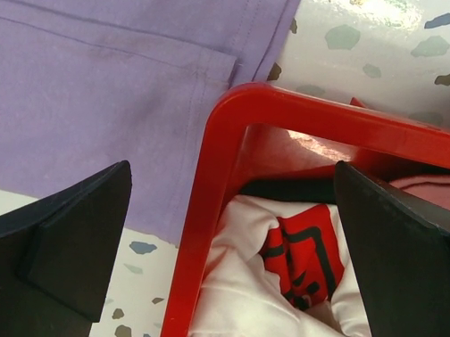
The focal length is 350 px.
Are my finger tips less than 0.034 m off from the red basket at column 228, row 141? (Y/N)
Y.
